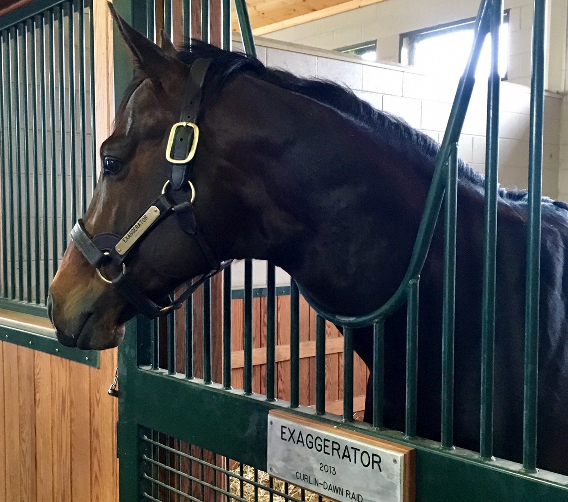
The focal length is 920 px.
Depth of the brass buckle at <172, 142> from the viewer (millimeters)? 1556 mm
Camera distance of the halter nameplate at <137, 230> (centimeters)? 157.7 cm
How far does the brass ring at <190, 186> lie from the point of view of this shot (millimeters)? 1551 mm
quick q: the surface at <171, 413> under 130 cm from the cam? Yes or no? No
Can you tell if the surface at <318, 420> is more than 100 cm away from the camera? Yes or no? Yes
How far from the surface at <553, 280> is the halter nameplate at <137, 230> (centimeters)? 73.5 cm
